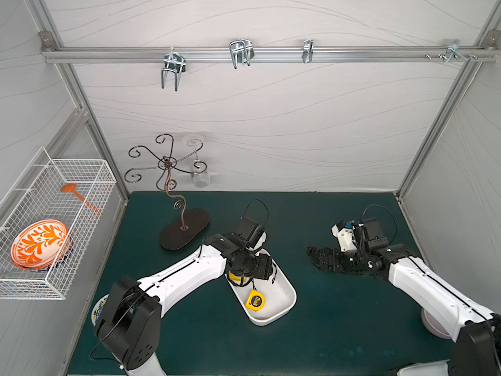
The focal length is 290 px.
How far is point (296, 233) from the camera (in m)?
0.84
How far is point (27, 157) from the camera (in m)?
0.72
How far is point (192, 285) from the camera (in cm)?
54.7
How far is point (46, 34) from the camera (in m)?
0.76
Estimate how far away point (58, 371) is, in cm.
83.2
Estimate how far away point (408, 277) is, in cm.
56.1
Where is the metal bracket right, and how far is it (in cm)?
(452, 52), 78.5 cm
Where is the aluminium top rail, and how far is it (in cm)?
(51, 53), 78.0 cm
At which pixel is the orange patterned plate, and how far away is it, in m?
(41, 244), 0.651 m
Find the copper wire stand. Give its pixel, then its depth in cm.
(194, 222), 108.8 cm
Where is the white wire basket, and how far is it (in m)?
(37, 239), 0.647 m
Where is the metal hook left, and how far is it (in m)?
(175, 62), 0.796 m
